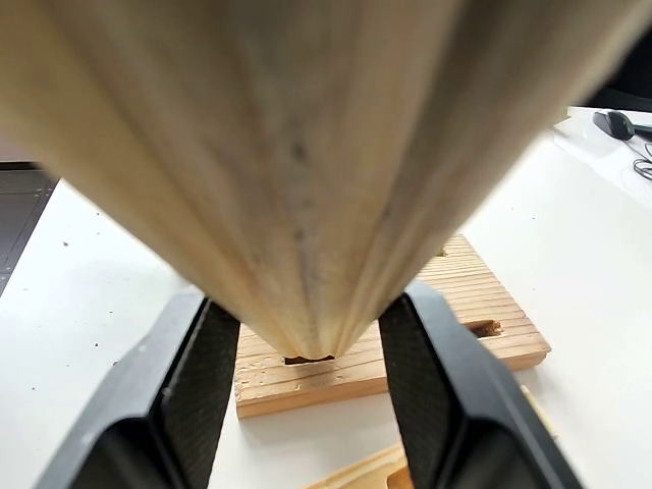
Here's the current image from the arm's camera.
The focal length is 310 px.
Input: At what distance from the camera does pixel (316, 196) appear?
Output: The camera is 4.7 cm from pixel (316, 196).
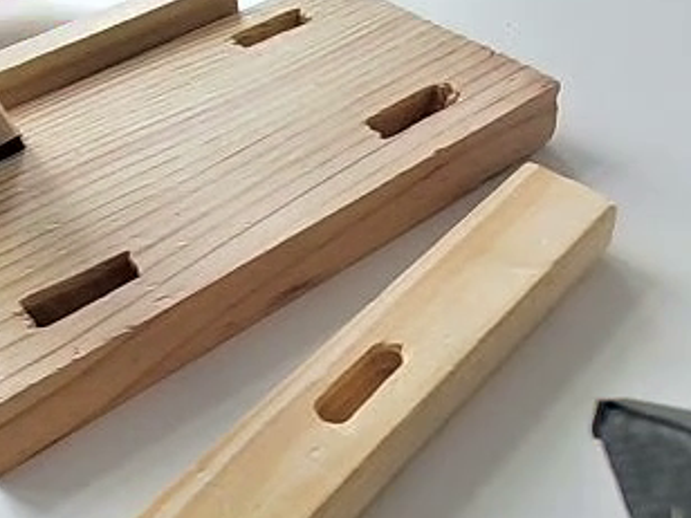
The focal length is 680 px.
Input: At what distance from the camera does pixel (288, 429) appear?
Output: The camera is 16.2 cm from pixel (288, 429).
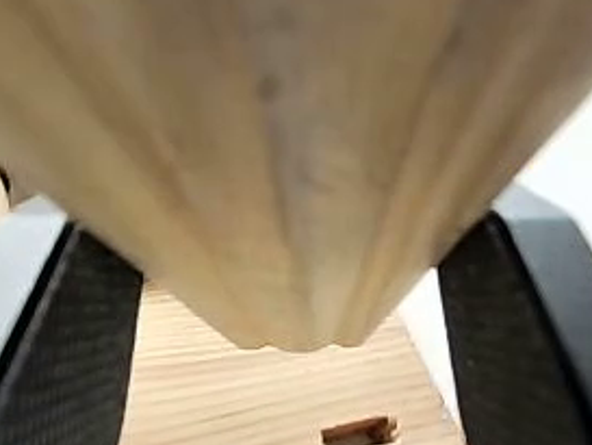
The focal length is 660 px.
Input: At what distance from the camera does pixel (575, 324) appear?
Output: The camera is 6.5 cm from pixel (575, 324).
